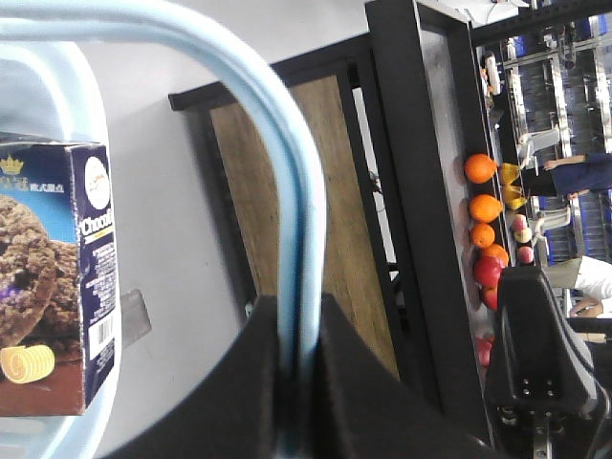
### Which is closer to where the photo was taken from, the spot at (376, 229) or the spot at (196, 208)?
The spot at (376, 229).

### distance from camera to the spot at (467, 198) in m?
1.51 metres.

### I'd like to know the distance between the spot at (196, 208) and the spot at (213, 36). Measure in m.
1.37 metres.

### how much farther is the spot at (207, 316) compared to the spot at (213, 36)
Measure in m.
1.32 metres.

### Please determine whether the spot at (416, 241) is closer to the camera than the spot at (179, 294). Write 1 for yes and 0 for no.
1

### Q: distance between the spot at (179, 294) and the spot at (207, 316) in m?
0.13 metres.

